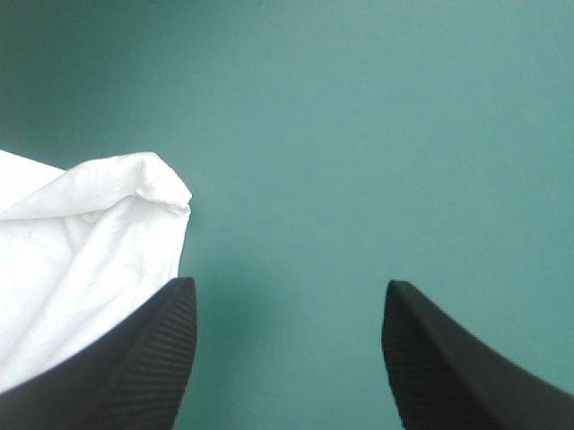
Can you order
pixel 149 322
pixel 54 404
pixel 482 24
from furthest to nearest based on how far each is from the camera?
pixel 482 24
pixel 149 322
pixel 54 404

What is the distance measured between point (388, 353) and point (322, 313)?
0.637 feet

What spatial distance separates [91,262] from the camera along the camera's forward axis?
0.278m

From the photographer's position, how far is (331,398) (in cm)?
29.7

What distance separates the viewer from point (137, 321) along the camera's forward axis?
9.3 cm

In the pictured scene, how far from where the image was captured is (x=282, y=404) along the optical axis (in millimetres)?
292

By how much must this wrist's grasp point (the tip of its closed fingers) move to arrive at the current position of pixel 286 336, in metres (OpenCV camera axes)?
(-0.001, 0.064, 0.177)

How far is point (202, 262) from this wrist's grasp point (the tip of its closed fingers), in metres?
0.186

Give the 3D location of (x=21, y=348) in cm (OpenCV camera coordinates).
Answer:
(-15.9, 9.3, 26.9)

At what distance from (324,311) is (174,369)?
8.46 inches

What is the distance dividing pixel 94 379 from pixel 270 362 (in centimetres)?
23.8

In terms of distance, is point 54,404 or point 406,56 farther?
point 406,56

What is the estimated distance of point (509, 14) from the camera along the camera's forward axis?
0.369 m

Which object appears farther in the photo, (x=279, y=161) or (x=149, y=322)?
(x=279, y=161)

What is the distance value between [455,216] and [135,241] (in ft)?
0.752

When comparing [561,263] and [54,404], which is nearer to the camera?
[54,404]

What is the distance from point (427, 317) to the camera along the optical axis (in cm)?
9.7

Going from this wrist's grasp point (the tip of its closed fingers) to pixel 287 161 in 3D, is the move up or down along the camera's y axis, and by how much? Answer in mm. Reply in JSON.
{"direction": "up", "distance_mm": 56}

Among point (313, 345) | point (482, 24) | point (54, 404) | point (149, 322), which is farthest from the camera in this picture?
point (482, 24)

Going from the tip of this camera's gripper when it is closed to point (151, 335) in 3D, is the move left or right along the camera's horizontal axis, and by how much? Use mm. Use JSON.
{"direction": "left", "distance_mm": 28}

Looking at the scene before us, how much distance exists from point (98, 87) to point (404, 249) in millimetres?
243

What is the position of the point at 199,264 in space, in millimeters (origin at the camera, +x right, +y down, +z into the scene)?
(-58, 47, 298)

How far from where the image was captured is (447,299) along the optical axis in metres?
0.322

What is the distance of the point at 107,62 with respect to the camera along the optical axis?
0.310 metres

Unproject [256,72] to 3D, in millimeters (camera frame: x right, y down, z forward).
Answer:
(-21, -90, 327)

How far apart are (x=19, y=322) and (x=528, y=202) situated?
14.34 inches

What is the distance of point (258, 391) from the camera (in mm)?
291
